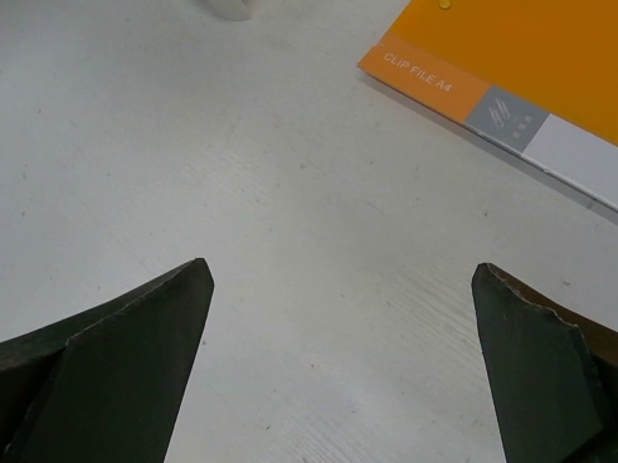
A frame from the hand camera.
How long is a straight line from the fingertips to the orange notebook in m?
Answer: 0.284 metres
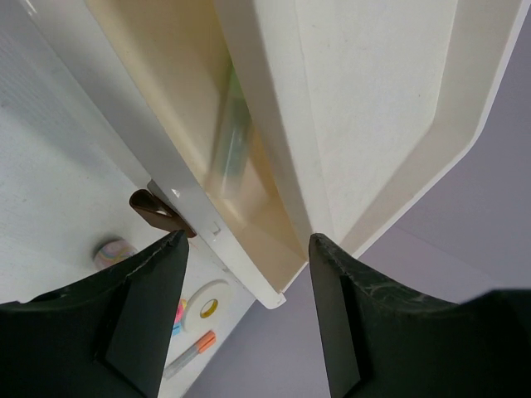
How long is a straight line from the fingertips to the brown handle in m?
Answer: 0.053 metres
